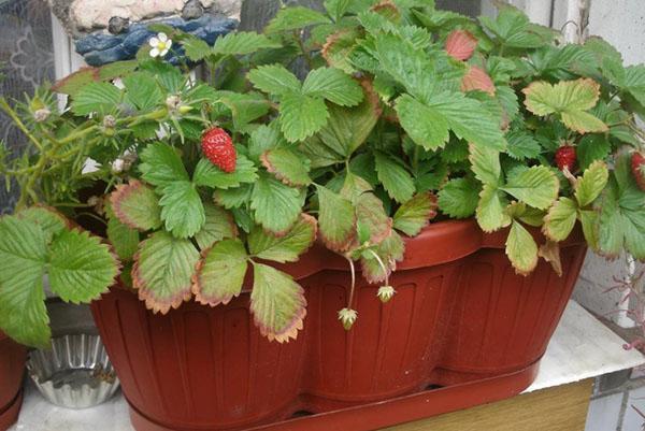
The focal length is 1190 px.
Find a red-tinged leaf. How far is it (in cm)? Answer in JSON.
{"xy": [276, 303], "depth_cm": 55.2}
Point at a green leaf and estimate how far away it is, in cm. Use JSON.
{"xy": [567, 102], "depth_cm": 63.8}
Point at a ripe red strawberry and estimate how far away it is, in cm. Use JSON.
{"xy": [219, 148], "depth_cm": 54.9}
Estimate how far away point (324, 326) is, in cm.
62.3
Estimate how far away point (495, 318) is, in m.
0.661
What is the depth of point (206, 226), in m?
0.557
